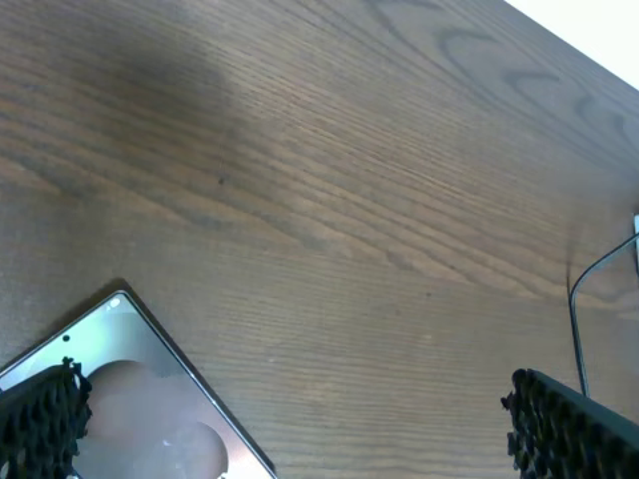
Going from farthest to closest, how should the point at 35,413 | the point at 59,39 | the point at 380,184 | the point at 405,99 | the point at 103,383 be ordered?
the point at 405,99, the point at 380,184, the point at 59,39, the point at 103,383, the point at 35,413

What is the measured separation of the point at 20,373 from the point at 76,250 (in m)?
0.07

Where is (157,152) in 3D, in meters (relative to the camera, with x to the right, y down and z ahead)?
(-0.106, -0.057, 0.281)

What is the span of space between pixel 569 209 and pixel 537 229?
0.07 m

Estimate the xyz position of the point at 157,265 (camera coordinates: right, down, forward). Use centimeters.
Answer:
(-10.2, 1.6, 26.9)

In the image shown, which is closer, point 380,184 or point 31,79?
point 31,79

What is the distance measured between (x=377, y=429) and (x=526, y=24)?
20.05 inches

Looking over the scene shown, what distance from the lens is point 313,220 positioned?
13.13 inches

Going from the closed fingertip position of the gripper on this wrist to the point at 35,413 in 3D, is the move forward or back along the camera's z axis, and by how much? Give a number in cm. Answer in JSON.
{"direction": "back", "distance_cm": 1.8}

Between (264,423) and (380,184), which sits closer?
(264,423)

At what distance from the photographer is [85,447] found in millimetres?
226

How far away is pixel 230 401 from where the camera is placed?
0.28 metres

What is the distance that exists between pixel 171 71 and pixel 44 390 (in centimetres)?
26.3

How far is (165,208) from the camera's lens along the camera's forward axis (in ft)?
0.91

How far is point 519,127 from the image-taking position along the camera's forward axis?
495 millimetres

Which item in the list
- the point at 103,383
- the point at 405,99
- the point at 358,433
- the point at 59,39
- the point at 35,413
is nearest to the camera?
the point at 35,413

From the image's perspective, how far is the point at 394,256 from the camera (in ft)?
1.21

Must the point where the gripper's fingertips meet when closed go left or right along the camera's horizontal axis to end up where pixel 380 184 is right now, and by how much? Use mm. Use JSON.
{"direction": "right", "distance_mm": 55}

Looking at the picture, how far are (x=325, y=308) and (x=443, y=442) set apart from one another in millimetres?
159

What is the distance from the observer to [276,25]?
0.35 metres

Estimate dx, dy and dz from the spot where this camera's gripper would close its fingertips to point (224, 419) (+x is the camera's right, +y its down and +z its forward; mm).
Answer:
(-55, 77, 169)

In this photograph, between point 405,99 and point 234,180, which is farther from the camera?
point 405,99

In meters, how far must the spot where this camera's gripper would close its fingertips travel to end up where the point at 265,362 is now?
0.21

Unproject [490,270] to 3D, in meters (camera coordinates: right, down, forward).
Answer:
(0.167, 0.031, 0.427)

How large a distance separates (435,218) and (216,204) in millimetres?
206

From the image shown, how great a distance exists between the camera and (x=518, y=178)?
0.48 metres

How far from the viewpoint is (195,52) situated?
0.31 meters
